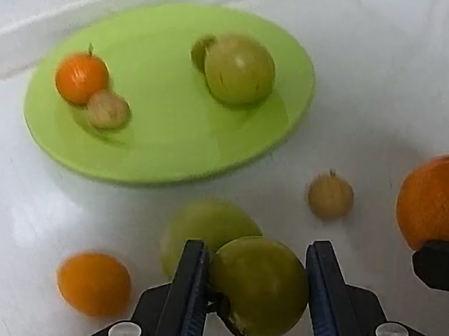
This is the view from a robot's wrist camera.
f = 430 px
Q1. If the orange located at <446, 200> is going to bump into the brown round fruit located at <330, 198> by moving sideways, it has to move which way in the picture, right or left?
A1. Left.

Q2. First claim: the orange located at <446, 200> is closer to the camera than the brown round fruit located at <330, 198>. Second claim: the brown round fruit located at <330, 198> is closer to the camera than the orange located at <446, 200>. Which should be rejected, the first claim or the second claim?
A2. The second claim.

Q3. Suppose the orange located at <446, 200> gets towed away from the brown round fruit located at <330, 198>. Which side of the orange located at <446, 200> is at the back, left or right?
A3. Left.

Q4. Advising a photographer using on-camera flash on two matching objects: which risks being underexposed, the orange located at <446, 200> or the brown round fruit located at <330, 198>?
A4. The brown round fruit.

